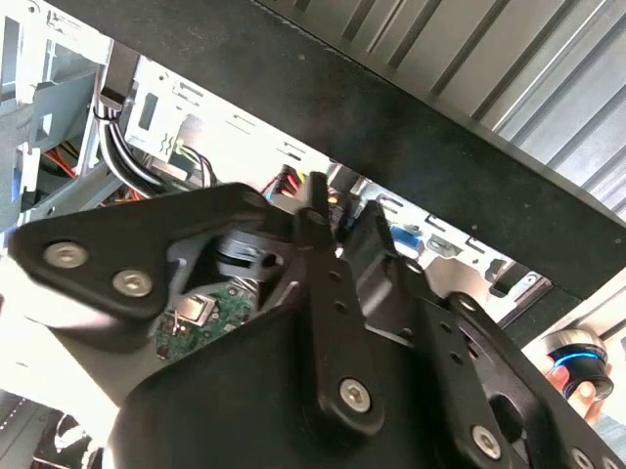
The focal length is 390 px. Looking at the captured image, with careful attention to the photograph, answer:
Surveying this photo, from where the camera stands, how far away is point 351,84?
0.442 feet

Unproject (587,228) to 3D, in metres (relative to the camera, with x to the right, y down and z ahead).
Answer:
(0.112, -0.002, 0.156)

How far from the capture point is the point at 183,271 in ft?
0.308

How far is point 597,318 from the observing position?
0.403m

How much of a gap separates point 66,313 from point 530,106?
33.3 cm

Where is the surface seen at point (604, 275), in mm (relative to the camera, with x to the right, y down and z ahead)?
(127, 19, 166)

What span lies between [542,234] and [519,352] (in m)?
0.073

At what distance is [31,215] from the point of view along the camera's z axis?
198 millimetres

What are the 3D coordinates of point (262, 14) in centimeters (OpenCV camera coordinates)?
(-1.6, -7.1, 12.5)

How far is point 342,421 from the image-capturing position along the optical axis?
6.0 centimetres

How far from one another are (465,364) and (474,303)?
42 mm

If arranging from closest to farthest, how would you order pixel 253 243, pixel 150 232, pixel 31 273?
pixel 31 273
pixel 150 232
pixel 253 243

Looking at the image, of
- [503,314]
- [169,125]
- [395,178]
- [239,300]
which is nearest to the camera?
[395,178]

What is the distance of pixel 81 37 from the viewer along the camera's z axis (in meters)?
0.138

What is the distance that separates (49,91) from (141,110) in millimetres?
54

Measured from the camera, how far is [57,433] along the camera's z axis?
1.162 feet

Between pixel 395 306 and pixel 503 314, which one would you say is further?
pixel 503 314

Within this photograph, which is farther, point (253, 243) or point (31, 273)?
point (253, 243)

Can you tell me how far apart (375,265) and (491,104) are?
9.20 inches

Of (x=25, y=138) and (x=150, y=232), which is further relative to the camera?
(x=25, y=138)

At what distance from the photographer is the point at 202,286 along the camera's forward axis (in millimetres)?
103

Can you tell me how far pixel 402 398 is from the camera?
0.077 metres
